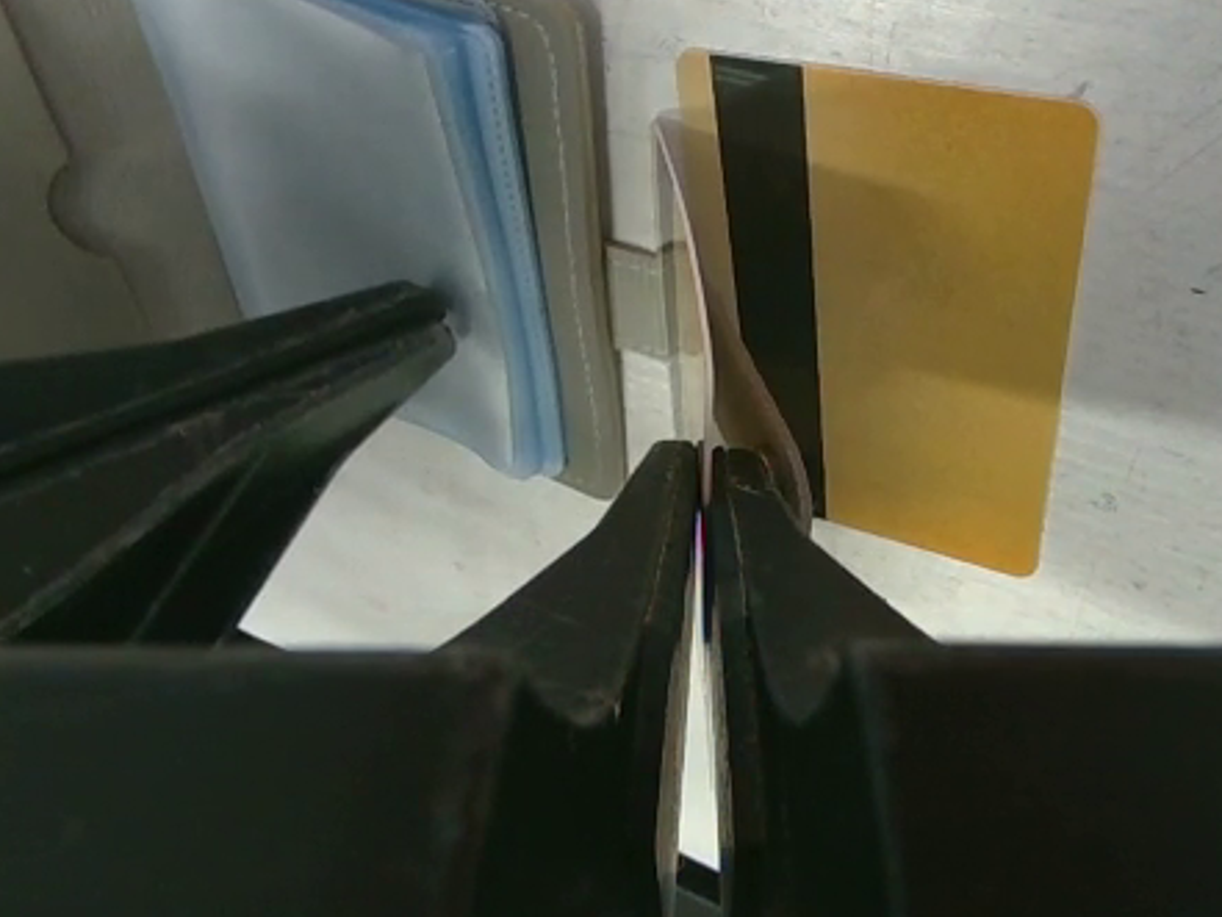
### the gold credit card at (x=885, y=220) how wide
A. 1.1 inches
B. 2.1 inches
B

### Of the grey card holder and the gold credit card at (x=885, y=220), which sits deeper in the scene?
A. the gold credit card
B. the grey card holder
B

